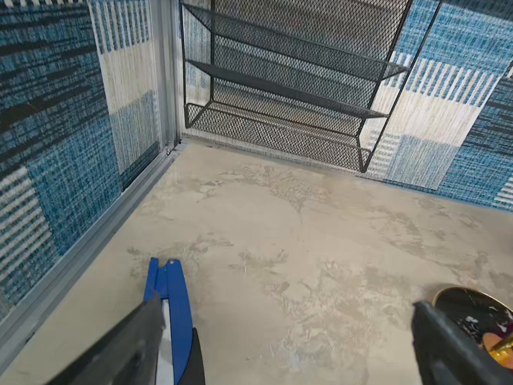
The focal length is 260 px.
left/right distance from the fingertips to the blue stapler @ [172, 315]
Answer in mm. 114 mm to the left
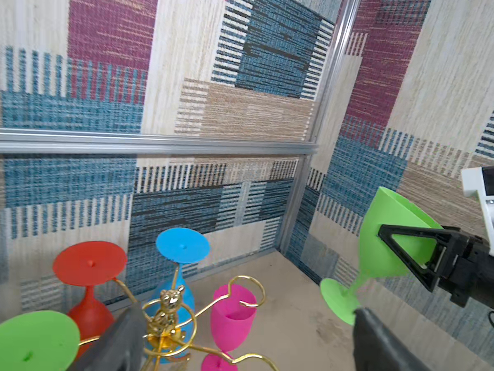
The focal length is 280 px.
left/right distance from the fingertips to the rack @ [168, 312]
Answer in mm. 77 mm to the left
